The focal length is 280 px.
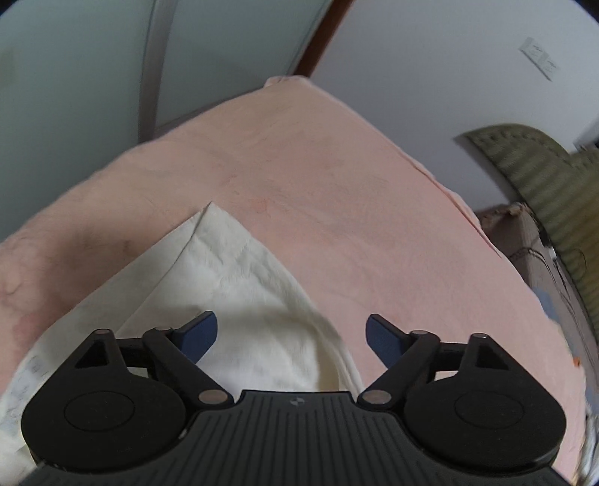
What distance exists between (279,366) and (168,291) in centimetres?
9.5

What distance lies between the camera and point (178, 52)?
1.821 feet

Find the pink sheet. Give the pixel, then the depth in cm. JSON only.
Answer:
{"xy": [337, 187], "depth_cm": 30.6}

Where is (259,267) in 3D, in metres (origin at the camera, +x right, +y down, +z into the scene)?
(-0.029, 0.012, 0.219)

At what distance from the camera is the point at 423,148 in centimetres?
115.7

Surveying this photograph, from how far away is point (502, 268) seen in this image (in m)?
0.409

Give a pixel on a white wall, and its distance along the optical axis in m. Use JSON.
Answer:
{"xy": [431, 75], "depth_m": 0.922}

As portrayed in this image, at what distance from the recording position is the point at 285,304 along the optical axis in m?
0.211

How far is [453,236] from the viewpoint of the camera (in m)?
0.373

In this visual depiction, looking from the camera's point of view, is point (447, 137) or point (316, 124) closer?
point (316, 124)

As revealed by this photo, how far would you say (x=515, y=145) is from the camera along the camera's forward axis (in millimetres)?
845

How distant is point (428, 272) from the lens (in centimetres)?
31.0

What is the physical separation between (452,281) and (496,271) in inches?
6.18

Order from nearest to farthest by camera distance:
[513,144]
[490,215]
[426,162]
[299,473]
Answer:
1. [299,473]
2. [513,144]
3. [490,215]
4. [426,162]

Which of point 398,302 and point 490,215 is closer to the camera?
point 398,302

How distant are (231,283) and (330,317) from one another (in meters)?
0.087

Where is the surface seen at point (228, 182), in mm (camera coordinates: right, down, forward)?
(-62, -62, 245)

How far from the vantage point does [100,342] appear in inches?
3.14

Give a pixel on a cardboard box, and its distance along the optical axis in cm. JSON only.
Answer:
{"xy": [524, 239], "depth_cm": 79.8}

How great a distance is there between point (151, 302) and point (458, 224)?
424 mm
